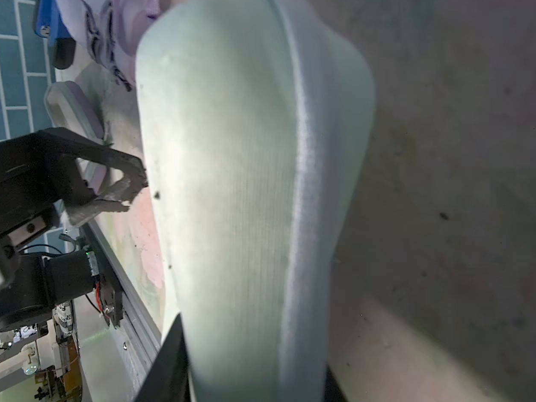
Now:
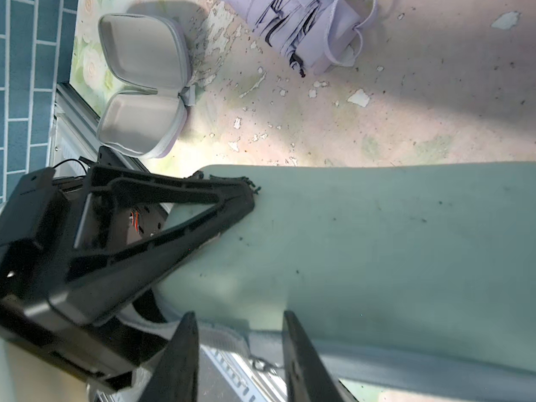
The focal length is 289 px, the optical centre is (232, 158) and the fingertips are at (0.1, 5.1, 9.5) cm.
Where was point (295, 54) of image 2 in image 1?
[116, 69]
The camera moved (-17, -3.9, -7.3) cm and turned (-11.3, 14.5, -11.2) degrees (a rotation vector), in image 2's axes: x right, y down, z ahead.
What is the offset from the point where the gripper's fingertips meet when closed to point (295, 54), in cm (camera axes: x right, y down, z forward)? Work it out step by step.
In image 1: (116, 69)
Lens distortion: small
Corrected for the turn = (116, 69) rotated by (11.3, -14.5, 11.2) degrees = (34, -54)
Shift in x = 34 - 295 = -261 px
Pixels from centre = 34 - 232 = -198 px
Depth = (focal length * move right - pixels from centre * move ahead) / shift = (289 * (-17) - (-198) * (-7.3)) / (-261) = (-4913 - 1445.4) / (-261) = -6358.4 / (-261) = 24.4 cm
Right of the camera ≈ 5.4 cm
Down from the camera ≈ -8.2 cm
Offset = (right, down, depth) - fingertips = (5.4, -8.2, 24.4) - (0.1, 5.1, 9.5) = (5.3, -13.3, 14.9) cm
Is that point where the fingertips would close? no
